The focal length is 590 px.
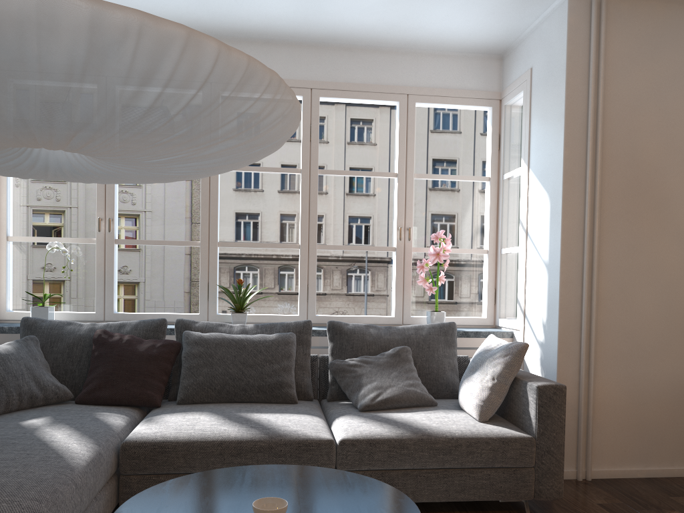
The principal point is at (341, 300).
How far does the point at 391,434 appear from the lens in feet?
9.06

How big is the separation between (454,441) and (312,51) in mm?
2858

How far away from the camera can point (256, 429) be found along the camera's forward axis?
2.75 m

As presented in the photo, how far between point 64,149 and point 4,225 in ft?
9.16

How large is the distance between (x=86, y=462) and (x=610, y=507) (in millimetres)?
2492

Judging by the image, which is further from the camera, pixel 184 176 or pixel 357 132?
pixel 357 132

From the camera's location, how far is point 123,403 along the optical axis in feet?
10.3

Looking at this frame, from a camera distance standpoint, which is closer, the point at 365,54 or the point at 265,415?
the point at 265,415

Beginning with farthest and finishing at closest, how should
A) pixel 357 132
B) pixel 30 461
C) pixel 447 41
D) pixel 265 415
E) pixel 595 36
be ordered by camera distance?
pixel 357 132 → pixel 447 41 → pixel 595 36 → pixel 265 415 → pixel 30 461

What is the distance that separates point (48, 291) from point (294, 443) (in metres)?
62.2

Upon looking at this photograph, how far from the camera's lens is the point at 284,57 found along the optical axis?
4110 millimetres

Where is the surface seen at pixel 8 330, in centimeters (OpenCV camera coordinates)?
(-206, 18, 364)

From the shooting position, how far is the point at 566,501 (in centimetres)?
307

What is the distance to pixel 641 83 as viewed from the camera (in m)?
3.42

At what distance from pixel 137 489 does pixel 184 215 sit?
58428mm

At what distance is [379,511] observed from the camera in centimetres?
166

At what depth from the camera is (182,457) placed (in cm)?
260

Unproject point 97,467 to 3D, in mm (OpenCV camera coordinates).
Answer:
(-961, 655, 2319)

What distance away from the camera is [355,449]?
2.69 meters

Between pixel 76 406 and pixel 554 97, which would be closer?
pixel 76 406

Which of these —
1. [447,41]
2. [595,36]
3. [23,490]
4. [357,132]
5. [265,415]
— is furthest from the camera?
[357,132]

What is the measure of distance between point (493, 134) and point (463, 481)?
8.61 feet

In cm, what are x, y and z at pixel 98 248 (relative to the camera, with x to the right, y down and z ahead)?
(-165, -35, 399)
